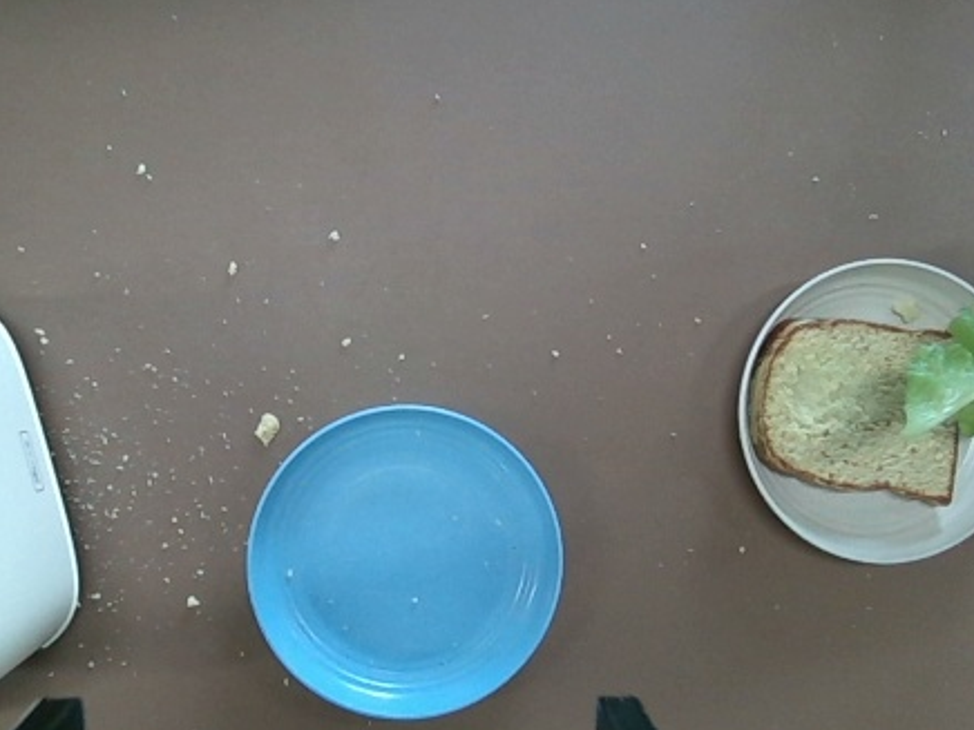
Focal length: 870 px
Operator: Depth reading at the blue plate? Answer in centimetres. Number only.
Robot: 55.9
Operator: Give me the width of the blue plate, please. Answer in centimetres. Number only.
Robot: 19.7
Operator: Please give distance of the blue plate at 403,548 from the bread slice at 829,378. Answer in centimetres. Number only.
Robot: 29.5
